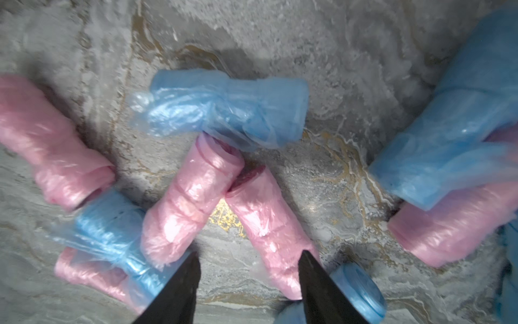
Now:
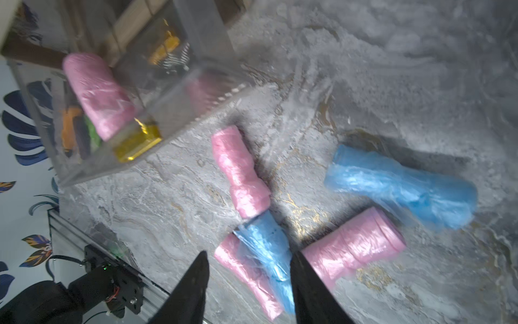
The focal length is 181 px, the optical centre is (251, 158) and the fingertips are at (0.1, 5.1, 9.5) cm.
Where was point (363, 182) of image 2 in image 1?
[182, 109]
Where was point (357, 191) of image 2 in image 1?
[183, 125]
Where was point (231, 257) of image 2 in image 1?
[76, 269]
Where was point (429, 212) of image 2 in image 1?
[266, 127]
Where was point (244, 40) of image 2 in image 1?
out of view
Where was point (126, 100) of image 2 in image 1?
out of view
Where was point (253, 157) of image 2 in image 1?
[74, 121]
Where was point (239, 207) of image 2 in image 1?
[49, 196]
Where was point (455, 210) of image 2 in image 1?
[285, 113]
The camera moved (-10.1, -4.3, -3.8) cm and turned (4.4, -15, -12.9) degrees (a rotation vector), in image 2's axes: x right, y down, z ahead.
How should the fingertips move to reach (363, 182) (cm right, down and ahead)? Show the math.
Match in image 1: (182, 109)
Lens distortion: small
Without the rotation = (182, 109) rotated by (-4.4, 15, 12.9) degrees = (243, 118)
Shift in x = 243 - 363 = -120 px
Pixels from centre = 243 - 251 = -8 px
Depth = (focal length * move right - pixels from centre * move ahead) / shift = (181 * (-10.1) - (-8) * (-3.8)) / (-120) = (-1828.1 - 30.4) / (-120) = -1858.5 / (-120) = 15.5 cm
Right of the camera: about 9.7 cm
Down from the camera: about 1.9 cm
From the fingertips = (right, down, depth) - fingertips = (9.7, 1.9, 15.5) - (0.1, 5.1, 9.5) = (9.6, -3.2, 6.0) cm
Between the fingers? no
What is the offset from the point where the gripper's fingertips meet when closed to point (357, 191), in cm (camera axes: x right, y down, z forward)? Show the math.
Match in image 1: (183, 125)
Lens distortion: small
Without the rotation = (183, 125) rotated by (-4.4, 15, 12.9) degrees = (240, 132)
Shift in x = 240 - 357 = -117 px
Pixels from centre = 240 - 251 = -11 px
Depth = (focal length * move right - pixels from centre * move ahead) / shift = (181 * (-10.1) - (-11) * (-3.8)) / (-117) = (-1828.1 - 41.8) / (-117) = -1869.9 / (-117) = 16.0 cm
Right of the camera: about 9.4 cm
Down from the camera: about 2.7 cm
From the fingertips = (right, down, depth) - fingertips = (9.4, 2.7, 16.0) - (0.1, 5.1, 9.5) = (9.3, -2.4, 6.5) cm
Between the fingers? no
